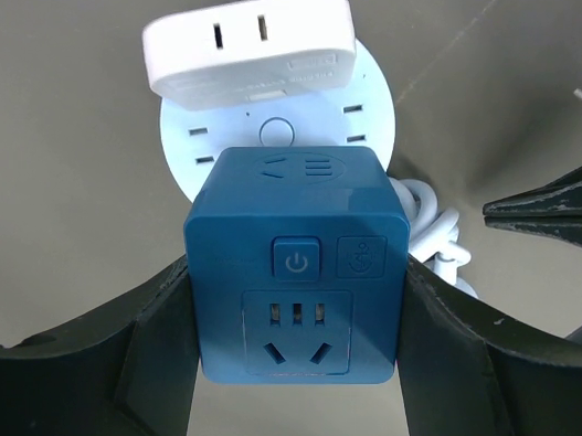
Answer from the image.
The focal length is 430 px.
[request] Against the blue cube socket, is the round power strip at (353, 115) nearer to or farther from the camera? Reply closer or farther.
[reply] farther
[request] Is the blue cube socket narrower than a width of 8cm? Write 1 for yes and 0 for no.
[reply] 1
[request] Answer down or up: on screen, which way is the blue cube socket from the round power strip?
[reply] down
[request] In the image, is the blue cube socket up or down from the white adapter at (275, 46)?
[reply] down
